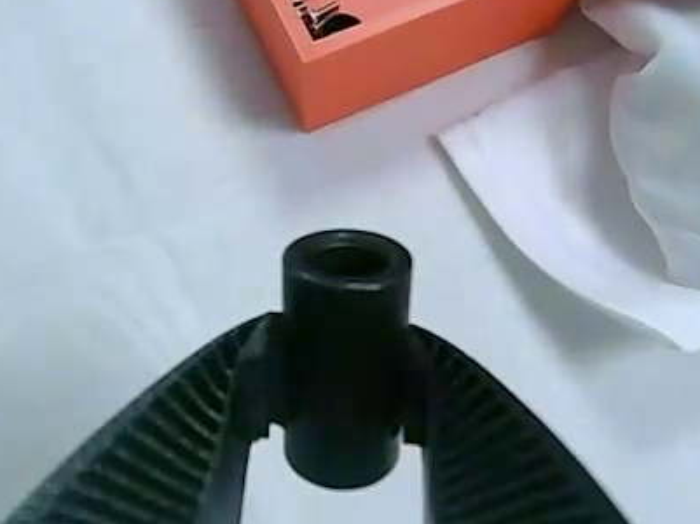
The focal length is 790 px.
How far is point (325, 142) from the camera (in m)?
0.269
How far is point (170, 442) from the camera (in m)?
0.100
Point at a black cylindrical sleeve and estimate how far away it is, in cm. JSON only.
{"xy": [348, 292], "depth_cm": 11.9}
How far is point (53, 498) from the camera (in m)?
0.091
